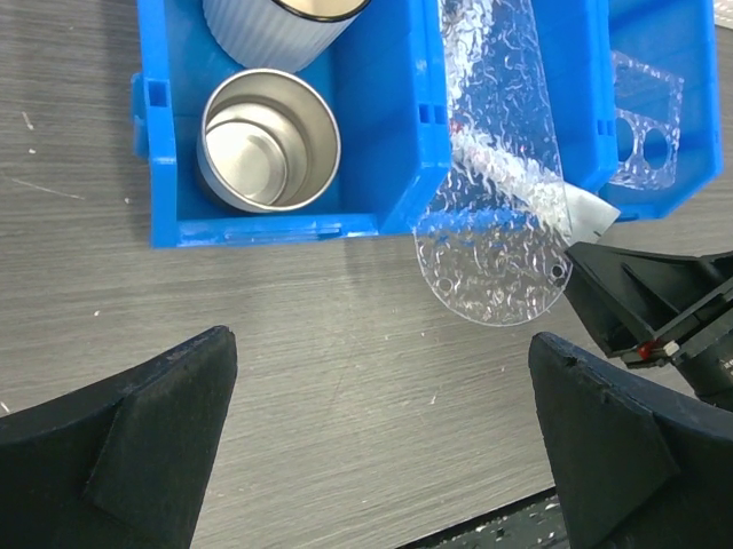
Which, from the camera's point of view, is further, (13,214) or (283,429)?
(283,429)

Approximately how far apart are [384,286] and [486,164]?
123 mm

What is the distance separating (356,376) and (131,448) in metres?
0.30

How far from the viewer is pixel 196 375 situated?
11.9cm

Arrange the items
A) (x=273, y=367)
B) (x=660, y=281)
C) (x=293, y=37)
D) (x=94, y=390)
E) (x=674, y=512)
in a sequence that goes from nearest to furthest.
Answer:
1. (x=674, y=512)
2. (x=94, y=390)
3. (x=293, y=37)
4. (x=660, y=281)
5. (x=273, y=367)

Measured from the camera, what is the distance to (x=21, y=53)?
29.5cm

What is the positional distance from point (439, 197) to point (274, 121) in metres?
0.12

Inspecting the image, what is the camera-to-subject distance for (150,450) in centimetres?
9.7

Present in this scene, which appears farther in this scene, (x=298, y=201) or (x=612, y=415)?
(x=298, y=201)

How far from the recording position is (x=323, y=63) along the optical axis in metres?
0.37

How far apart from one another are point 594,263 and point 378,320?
0.17 m

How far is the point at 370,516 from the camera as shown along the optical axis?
1.289 ft

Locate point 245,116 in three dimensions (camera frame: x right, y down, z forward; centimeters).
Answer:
(-7.9, -10.5, 33.0)

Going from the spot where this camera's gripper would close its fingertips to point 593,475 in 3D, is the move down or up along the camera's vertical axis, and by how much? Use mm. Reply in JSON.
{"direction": "down", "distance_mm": 23}

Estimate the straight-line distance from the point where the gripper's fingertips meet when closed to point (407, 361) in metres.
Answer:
0.27

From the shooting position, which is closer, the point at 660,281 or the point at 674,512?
the point at 674,512

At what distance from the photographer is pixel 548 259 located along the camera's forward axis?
34.8 cm

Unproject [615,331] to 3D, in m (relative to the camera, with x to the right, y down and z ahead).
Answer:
(0.183, 0.042, 0.353)

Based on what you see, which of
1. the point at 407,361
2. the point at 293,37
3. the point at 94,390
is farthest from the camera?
the point at 407,361

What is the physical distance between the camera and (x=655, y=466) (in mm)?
76

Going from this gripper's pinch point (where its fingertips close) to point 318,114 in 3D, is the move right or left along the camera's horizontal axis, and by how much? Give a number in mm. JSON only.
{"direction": "left", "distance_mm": 32}

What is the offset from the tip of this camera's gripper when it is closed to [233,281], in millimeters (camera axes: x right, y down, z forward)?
(-96, -14, 198)

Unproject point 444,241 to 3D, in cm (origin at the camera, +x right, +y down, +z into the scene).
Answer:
(5.4, -2.2, 33.8)

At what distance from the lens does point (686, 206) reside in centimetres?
57.7

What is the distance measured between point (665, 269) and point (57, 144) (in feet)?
1.27

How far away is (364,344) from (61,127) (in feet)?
0.81

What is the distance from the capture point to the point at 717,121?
0.41 metres
